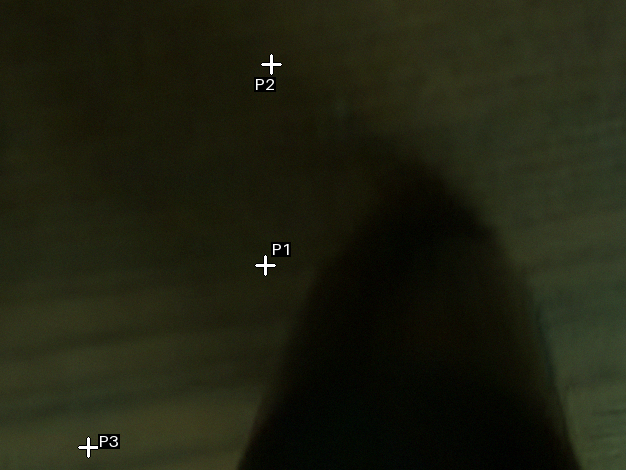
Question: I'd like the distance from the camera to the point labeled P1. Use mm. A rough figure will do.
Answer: 135

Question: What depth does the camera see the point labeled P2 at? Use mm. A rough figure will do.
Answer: 128

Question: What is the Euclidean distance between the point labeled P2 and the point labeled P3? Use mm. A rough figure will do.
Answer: 63

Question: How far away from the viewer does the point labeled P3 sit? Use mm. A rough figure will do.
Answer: 145

